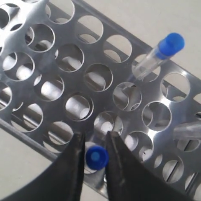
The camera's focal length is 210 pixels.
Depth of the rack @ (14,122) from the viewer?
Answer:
About 149 millimeters from the camera.
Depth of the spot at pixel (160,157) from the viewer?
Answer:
About 155 millimeters from the camera.
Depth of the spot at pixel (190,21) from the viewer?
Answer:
About 253 millimeters from the camera.
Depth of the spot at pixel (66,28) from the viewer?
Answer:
About 151 millimeters from the camera.
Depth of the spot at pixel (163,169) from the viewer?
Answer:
About 157 millimeters from the camera.
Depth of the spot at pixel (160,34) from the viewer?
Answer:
About 249 millimeters from the camera.
